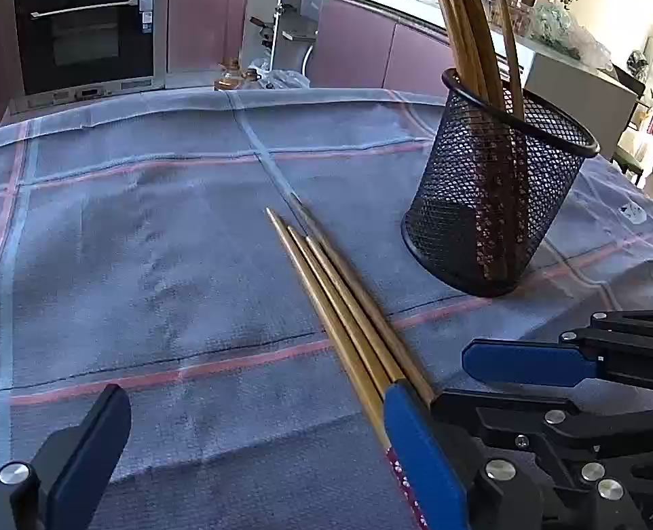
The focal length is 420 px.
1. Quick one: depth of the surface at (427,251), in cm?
Looks like 22.4cm.
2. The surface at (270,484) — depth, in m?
Depth: 0.124m.
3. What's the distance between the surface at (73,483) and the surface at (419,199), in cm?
About 21.2cm, straight-line.
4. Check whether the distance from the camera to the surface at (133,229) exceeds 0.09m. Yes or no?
yes
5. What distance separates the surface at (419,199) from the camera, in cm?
It's 23.1cm away.
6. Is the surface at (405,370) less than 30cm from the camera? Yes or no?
yes
